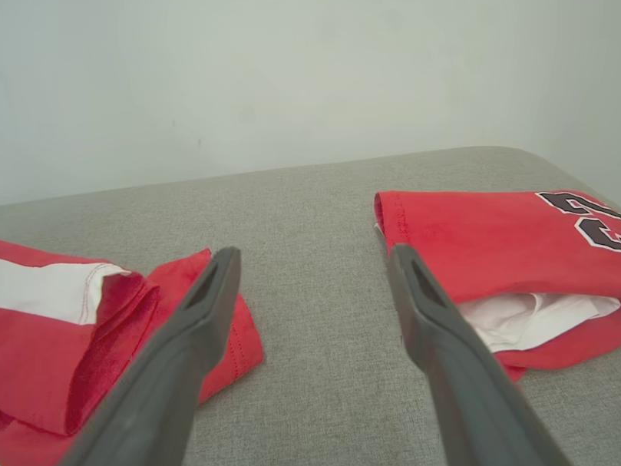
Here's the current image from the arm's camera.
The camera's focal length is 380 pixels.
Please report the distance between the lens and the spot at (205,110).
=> 0.620 m
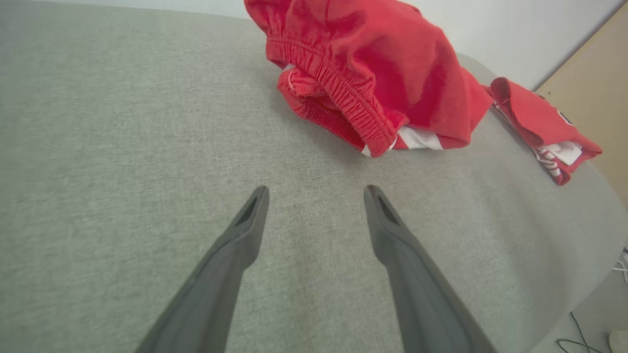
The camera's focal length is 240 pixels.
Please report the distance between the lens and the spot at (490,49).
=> 0.779 m
